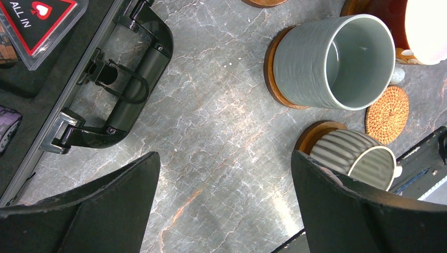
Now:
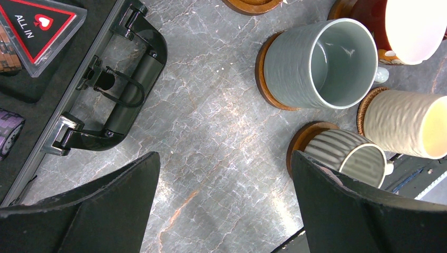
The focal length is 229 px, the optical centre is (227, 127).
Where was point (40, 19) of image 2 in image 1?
[37, 7]
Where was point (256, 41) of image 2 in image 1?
[266, 36]
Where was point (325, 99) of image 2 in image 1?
[338, 99]
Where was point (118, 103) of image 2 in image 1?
[121, 98]
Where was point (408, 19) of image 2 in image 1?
[429, 16]
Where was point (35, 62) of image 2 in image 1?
[32, 54]
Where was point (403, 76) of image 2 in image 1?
[414, 75]
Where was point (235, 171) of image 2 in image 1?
[240, 169]
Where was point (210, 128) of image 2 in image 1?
[215, 126]
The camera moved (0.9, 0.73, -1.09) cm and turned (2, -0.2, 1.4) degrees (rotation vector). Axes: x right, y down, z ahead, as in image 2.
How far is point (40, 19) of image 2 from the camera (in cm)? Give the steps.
In image 1: (37, 7)
Lens distortion: small
Without the rotation = (37, 7) rotated by (-2, 0.2, -1.4) degrees = (39, 22)
Disparity in y = 22 − 19 = 3 px, too small to triangulate
Estimated depth ≈ 17.9 cm
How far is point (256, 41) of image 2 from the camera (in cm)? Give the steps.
In image 1: (266, 36)
Lens distortion: small
Without the rotation = (266, 36) rotated by (-2, 0.2, -1.4) degrees = (264, 44)
Disparity in x = 264 − 256 = 8 px, too small to triangulate
Estimated depth ≈ 29.6 cm
